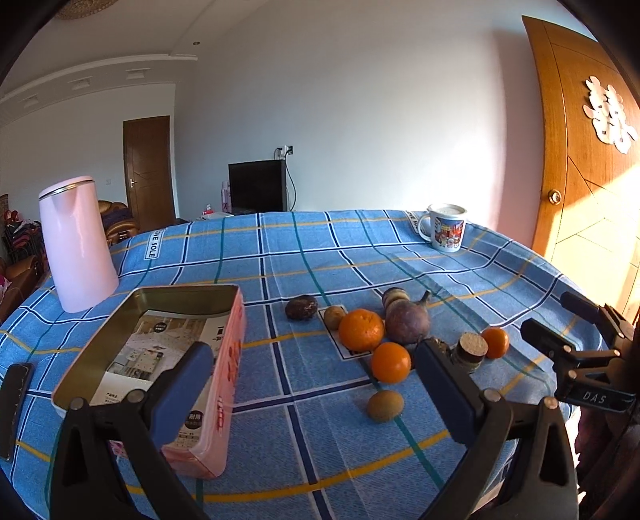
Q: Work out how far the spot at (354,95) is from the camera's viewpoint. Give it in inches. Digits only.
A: 47.1
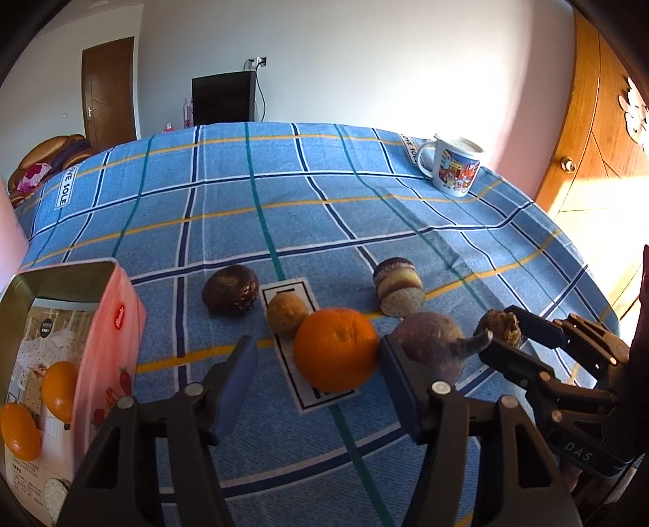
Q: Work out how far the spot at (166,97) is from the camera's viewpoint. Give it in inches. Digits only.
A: 75.3
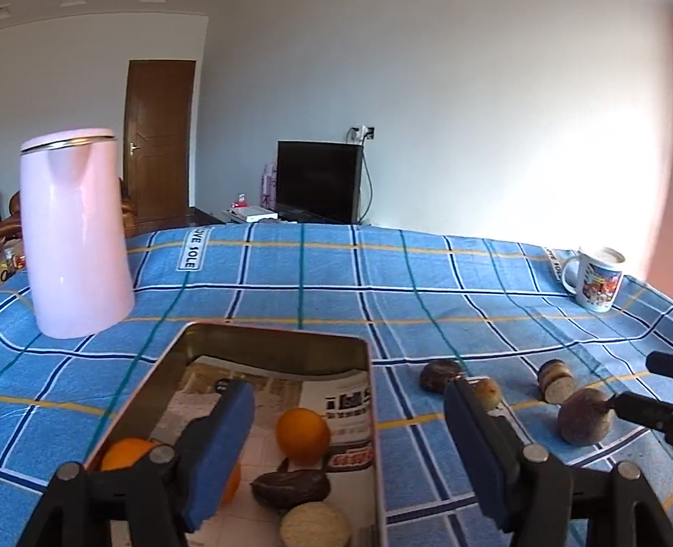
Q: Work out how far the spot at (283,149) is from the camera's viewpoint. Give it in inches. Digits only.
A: 84.0
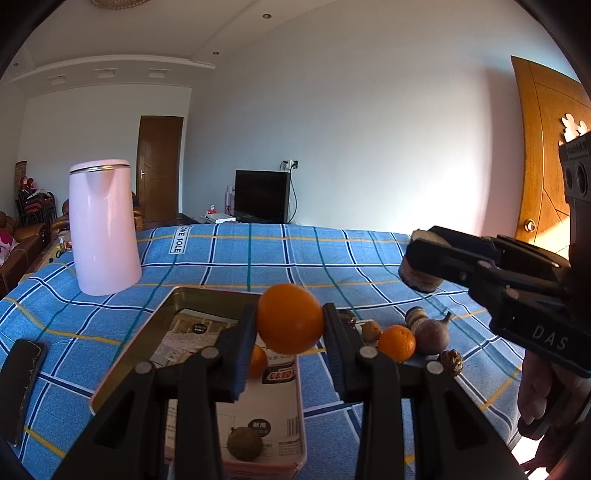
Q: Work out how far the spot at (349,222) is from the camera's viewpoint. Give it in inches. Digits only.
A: 60.5
